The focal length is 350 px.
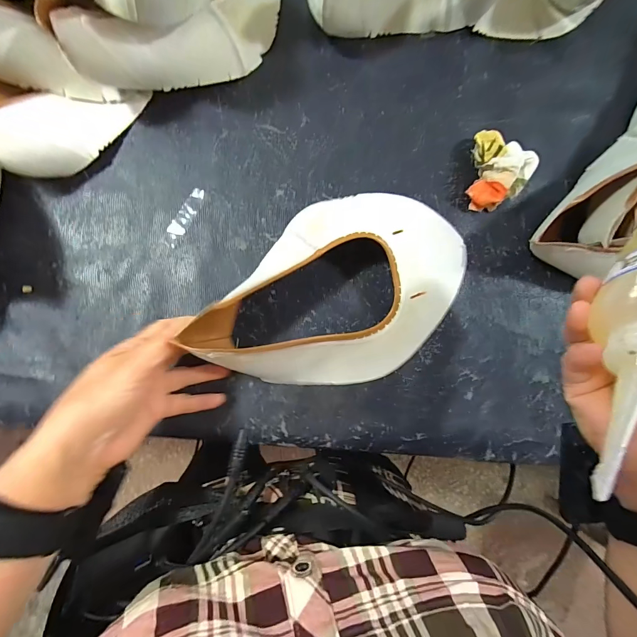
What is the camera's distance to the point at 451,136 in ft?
1.109

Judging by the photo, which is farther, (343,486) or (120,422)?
(343,486)

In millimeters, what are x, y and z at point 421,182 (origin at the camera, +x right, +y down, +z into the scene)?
(99, -131, 337)

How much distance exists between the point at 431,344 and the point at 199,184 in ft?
0.871

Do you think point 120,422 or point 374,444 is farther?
point 374,444

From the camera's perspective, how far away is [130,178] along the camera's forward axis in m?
0.329

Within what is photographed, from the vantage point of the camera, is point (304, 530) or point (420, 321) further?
point (420, 321)

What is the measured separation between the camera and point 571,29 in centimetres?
34.3

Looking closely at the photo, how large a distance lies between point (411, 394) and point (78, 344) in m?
0.307

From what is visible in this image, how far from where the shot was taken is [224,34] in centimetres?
31.1

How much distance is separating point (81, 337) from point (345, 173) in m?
0.287

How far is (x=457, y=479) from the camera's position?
38.47 inches

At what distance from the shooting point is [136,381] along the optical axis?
235 mm

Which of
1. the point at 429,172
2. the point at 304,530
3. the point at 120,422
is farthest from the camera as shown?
the point at 429,172

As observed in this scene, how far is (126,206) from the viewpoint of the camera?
1.072 feet

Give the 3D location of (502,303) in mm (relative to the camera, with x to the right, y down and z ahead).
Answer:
(177, -14, 336)

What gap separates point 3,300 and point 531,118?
519 mm

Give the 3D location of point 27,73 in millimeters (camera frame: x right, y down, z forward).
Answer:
(-241, -203, 290)

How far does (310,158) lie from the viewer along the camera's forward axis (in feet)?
1.101

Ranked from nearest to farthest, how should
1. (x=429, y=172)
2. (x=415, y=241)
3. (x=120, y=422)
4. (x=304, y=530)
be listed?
1. (x=120, y=422)
2. (x=304, y=530)
3. (x=415, y=241)
4. (x=429, y=172)

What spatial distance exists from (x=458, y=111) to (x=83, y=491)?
43.7cm

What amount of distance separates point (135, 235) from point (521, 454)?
1.357 feet

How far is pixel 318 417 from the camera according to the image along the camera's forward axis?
32.2 centimetres
